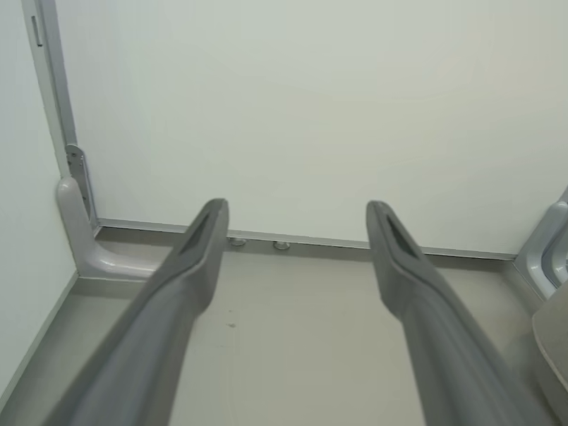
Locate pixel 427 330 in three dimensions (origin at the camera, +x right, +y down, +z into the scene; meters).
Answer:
(0.030, 0.025, 0.073)

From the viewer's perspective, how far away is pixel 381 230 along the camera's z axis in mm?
96

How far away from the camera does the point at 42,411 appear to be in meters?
0.482

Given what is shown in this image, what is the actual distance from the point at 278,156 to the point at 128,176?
279mm

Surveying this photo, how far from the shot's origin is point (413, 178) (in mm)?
662

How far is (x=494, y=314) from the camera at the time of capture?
746mm

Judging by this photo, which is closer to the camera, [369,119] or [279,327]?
[369,119]

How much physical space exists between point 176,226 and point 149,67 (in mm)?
318

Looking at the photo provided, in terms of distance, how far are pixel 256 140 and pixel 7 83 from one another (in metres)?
0.351

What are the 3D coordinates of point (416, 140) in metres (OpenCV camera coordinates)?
(0.242, -0.133, 0.613)

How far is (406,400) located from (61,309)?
2.012ft

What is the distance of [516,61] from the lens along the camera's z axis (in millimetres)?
534

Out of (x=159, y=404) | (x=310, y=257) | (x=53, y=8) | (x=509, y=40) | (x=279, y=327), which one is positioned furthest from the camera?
(x=310, y=257)

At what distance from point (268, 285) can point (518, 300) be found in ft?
1.910

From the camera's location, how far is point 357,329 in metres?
0.672

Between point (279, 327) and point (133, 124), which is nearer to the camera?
point (133, 124)

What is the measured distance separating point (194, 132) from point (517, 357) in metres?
0.736

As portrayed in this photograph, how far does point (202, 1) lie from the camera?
0.461m

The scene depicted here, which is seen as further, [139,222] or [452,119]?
[139,222]

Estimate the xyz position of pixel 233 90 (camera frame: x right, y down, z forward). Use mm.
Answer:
(-80, -198, 542)

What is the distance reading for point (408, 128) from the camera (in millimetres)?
598

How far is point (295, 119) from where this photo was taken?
578mm

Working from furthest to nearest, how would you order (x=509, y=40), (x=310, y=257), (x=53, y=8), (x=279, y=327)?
1. (x=310, y=257)
2. (x=279, y=327)
3. (x=509, y=40)
4. (x=53, y=8)
